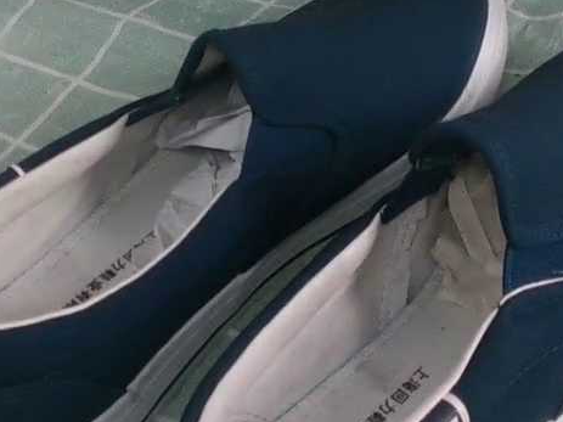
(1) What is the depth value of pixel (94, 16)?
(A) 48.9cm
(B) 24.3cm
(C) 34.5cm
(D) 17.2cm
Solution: (A)
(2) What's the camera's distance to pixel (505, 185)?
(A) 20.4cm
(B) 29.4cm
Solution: (B)
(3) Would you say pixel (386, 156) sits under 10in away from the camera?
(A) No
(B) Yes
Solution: (A)
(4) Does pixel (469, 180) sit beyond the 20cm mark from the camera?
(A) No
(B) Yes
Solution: (B)
